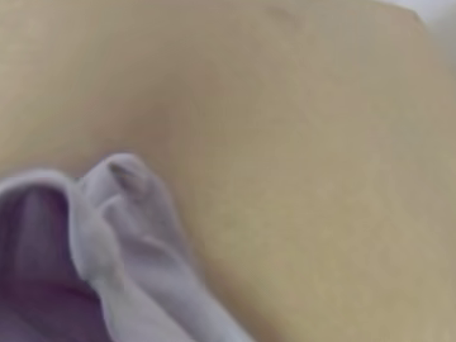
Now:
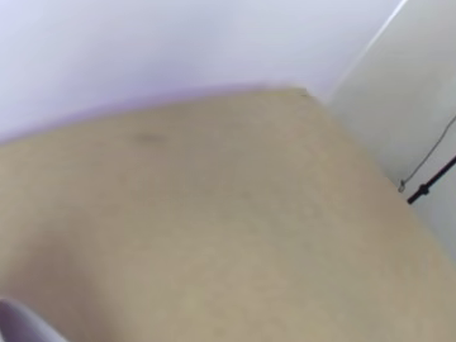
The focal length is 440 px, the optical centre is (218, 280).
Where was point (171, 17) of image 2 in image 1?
out of view
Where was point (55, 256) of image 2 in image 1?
[182, 109]
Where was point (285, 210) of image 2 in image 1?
[403, 122]
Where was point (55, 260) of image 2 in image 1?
[182, 113]
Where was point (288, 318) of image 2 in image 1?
[403, 230]
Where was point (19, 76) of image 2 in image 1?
out of view
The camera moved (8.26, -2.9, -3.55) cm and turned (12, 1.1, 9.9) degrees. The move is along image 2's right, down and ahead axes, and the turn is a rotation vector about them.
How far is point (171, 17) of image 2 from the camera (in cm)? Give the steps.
Match in image 1: out of view, so can't triangulate
Depth by eye ≈ 38.7 cm
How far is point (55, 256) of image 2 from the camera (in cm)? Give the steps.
Match in image 1: (182, 109)
Lens distortion: too large to triangulate
Depth by eye ≈ 32.0 cm
